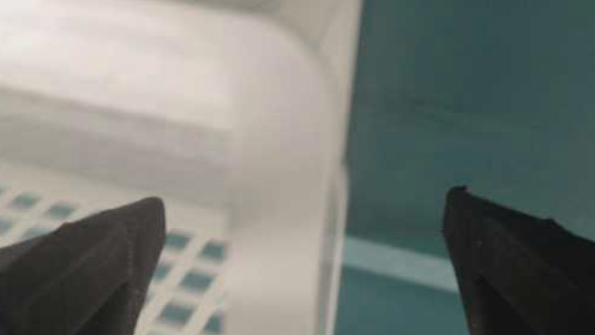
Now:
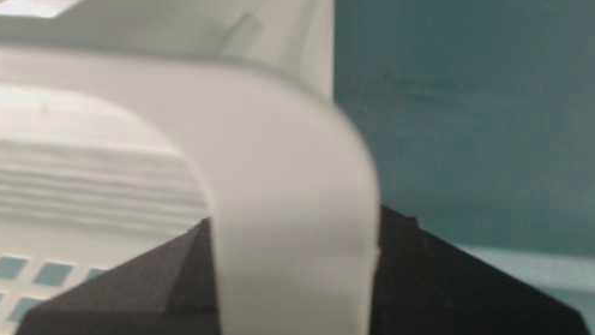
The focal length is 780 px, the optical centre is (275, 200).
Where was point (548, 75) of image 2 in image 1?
[516, 106]
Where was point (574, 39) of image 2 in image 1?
[539, 76]
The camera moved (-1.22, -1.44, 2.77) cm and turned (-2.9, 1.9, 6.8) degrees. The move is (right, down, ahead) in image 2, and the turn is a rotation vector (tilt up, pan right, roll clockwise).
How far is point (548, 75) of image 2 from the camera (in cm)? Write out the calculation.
Match in image 1: (516, 106)
Lens distortion: small
Without the rotation = (516, 106) rotated by (2.9, -1.9, -6.8) degrees = (475, 40)
Shift in x = 475 − 548 = -73 px
Pixels from centre = 475 − 275 = 200 px
Depth = (focal length × move right − pixels from centre × move ahead) ÷ shift = (780 × (-1.22) − 200 × 2.77) ÷ (-73) = (-951.6 − 554) ÷ (-73) = -1505.6 ÷ (-73) = 20.6 cm
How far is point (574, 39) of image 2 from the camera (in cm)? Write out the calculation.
Match in image 1: (539, 76)
Lens distortion: small
Without the rotation = (539, 76) rotated by (2.9, -1.9, -6.8) degrees = (494, 8)
Shift in x = 494 − 574 = -80 px
Pixels from centre = 494 − 275 = 219 px
Depth = (focal length × move right − pixels from centre × move ahead) ÷ shift = (780 × (-1.22) − 219 × 2.77) ÷ (-80) = (-951.6 − 606.63) ÷ (-80) = -1558.23 ÷ (-80) = 19.5 cm
